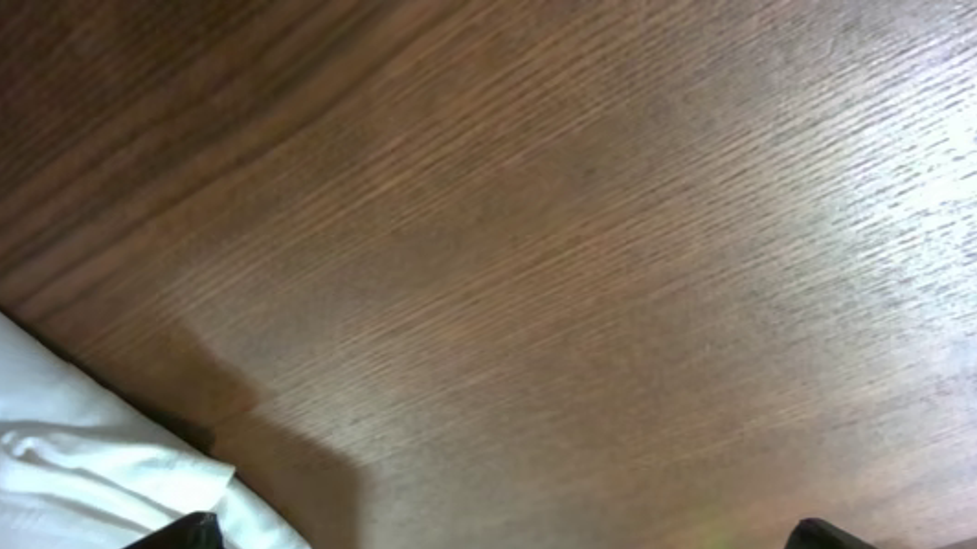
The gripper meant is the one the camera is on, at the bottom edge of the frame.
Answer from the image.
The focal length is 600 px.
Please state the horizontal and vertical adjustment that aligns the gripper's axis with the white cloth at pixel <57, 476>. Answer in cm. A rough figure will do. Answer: 18 cm left; 8 cm down
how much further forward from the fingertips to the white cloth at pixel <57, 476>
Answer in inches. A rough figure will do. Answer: ~5 in
